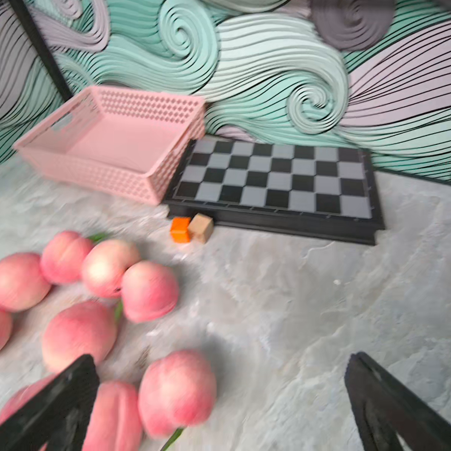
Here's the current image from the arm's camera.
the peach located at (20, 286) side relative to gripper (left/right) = left
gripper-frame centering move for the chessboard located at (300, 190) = right: 13.6 cm and down: 5.9 cm
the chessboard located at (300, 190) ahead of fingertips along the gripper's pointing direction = 34.5 cm
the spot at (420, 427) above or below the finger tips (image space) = below
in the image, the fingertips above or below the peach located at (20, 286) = below
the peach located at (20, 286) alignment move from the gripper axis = left: 27.8 cm and down: 14.6 cm
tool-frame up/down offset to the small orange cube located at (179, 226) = down: 10.7 cm
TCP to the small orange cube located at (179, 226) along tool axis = 31.2 cm
